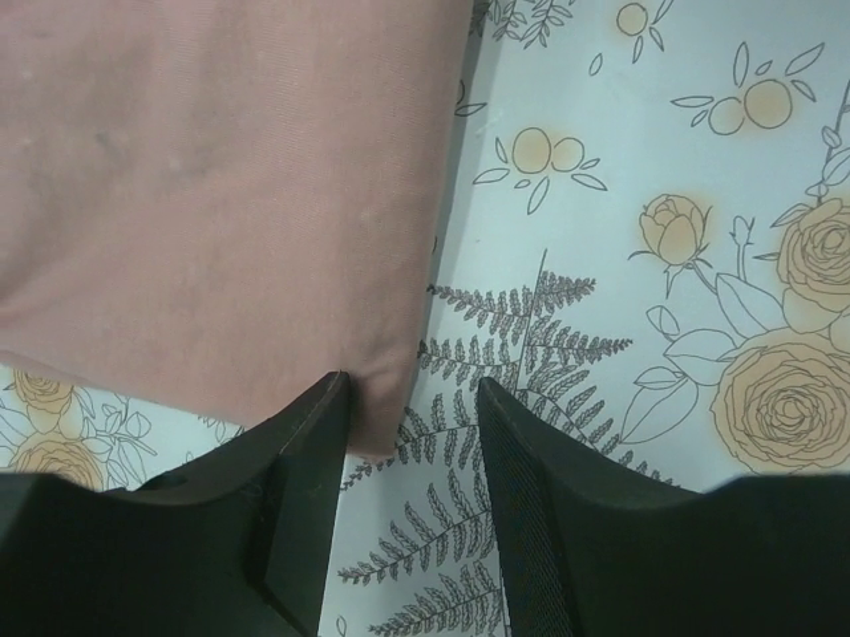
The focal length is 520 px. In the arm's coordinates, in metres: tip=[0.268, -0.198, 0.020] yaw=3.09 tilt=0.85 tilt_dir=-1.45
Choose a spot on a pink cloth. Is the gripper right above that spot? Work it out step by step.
Pink cloth: at (222, 166)
Going straight down, the gripper lands at: (413, 383)
Gap right in the picture ≈ -0.055 m
Gap up in the picture ≈ 0.063 m
Picture right, in the arm's axes = (cos(yaw), sin(yaw)) = (cos(3.09), sin(3.09)) = (-0.999, 0.052)
Picture up, in the arm's axes = (-sin(yaw), cos(yaw)) = (-0.052, -0.999)
Move = gap right * picture right + gap up * picture up = -0.055 * (-0.999, 0.052) + 0.063 * (-0.052, -0.999) = (0.052, -0.066) m
Goal = tip + move = (0.268, -0.198) + (0.052, -0.066) = (0.320, -0.264) m
Distance to move = sqrt(0.052^2 + (-0.066)^2) = 0.084 m
Lined up (within 0.02 m)? 0.084 >= 0.02, so no
